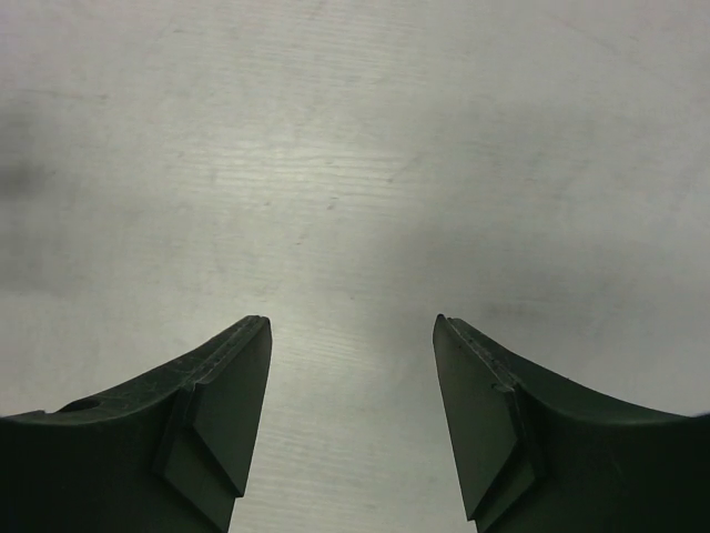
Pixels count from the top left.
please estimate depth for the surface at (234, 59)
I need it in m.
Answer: 0.244 m
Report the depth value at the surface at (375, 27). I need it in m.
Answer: 0.235 m
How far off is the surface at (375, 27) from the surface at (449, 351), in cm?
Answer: 18.8 cm
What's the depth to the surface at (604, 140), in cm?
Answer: 23.1 cm
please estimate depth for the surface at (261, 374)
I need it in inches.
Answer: 5.6 in
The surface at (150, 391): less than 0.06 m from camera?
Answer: No
